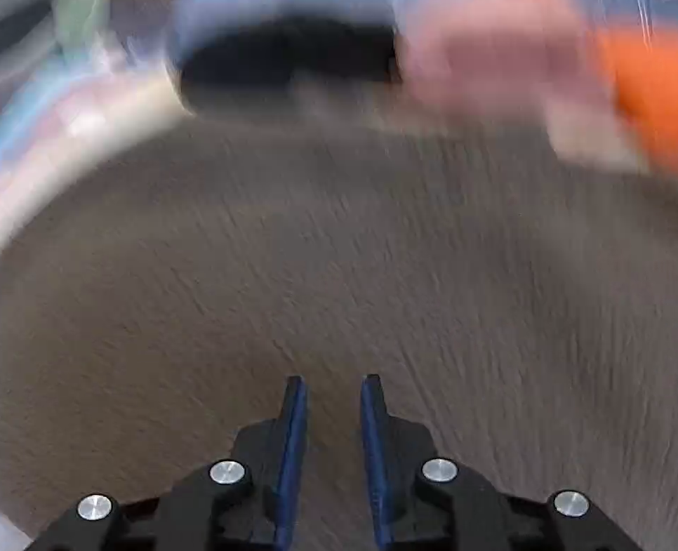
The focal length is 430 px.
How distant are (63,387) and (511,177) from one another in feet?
1.01

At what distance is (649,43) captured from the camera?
0.36 m

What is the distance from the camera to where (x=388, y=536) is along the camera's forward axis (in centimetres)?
6.5

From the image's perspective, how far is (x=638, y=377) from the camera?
168 millimetres

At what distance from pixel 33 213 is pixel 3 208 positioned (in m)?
0.17

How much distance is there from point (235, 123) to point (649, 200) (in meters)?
0.33

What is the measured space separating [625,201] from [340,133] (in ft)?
0.72

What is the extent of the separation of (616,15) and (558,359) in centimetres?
102.6

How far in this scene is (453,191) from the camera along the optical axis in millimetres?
277

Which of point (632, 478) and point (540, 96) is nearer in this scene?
point (632, 478)

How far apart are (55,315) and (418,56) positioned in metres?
0.37

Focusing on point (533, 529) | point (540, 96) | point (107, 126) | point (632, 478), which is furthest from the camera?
point (107, 126)

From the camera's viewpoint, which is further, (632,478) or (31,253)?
(31,253)

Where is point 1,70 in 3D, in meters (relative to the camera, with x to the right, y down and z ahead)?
(-0.821, -0.502, 0.730)

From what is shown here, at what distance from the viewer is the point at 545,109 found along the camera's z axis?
1.060 feet

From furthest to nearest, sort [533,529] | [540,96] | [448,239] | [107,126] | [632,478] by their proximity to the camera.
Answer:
[107,126] > [540,96] > [448,239] > [632,478] > [533,529]

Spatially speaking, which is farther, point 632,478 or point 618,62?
point 618,62

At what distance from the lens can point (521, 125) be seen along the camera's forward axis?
1.027ft

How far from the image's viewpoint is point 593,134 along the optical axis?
0.29 metres

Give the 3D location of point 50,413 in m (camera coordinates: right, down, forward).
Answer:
(-0.151, 0.072, 0.184)

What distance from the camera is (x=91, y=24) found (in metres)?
1.09

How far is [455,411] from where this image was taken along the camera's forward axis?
0.594ft

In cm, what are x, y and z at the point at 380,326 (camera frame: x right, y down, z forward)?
(2.1, 2.6, 21.7)
